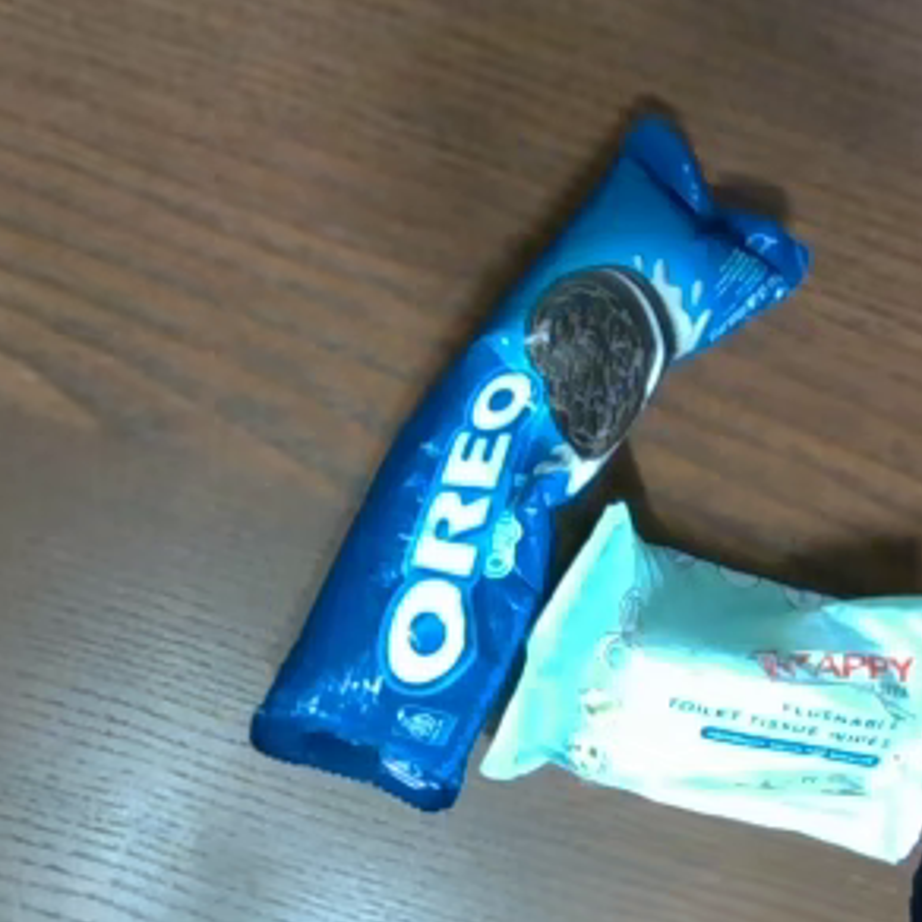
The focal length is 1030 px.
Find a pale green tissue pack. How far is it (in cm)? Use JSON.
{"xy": [727, 693], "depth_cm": 26.1}
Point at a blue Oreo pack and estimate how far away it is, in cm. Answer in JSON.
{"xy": [664, 266], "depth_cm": 26.2}
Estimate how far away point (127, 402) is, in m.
0.291
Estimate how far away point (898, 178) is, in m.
0.290
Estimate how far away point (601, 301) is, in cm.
26.0
